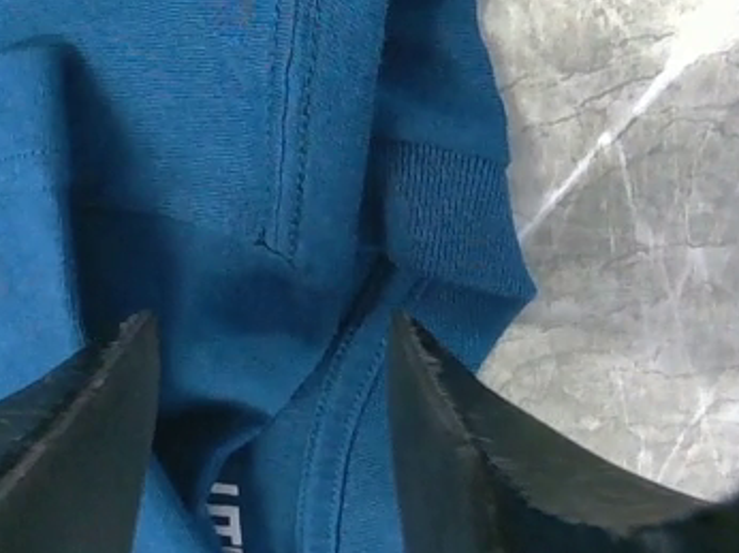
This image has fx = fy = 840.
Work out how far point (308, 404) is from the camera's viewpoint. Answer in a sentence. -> Point (308, 404) lies at roughly 0.166 meters from the camera.
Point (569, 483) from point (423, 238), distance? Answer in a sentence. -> distance from point (569, 483) to point (423, 238) is roughly 0.067 meters
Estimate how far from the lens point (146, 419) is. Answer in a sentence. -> Looking through the camera, point (146, 419) is about 0.137 meters away.
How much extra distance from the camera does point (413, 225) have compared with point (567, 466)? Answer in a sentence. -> The camera's distance to point (413, 225) is greater than its distance to point (567, 466) by 0.055 meters.
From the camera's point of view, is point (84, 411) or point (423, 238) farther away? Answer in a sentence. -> Of point (423, 238) and point (84, 411), the more remote from the camera is point (423, 238).
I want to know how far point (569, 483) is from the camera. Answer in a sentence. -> Along the camera's viewing axis, point (569, 483) is 0.079 meters out.
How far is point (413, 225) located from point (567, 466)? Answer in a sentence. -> Point (413, 225) and point (567, 466) sit about 0.063 meters from each other.
